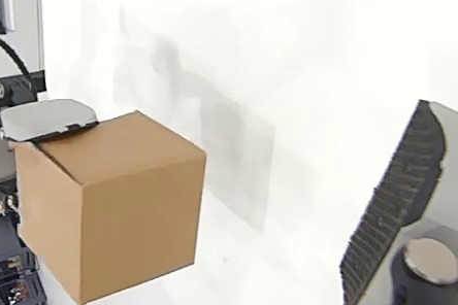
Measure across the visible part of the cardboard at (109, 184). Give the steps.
True span ≈ 10.0 cm
Endpoints: (94, 127), (137, 283)
Span in the image = √((137 − 94)² + (283 − 127)²) = 162 px
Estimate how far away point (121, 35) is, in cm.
49.1
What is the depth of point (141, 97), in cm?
47.8
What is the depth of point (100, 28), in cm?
53.6
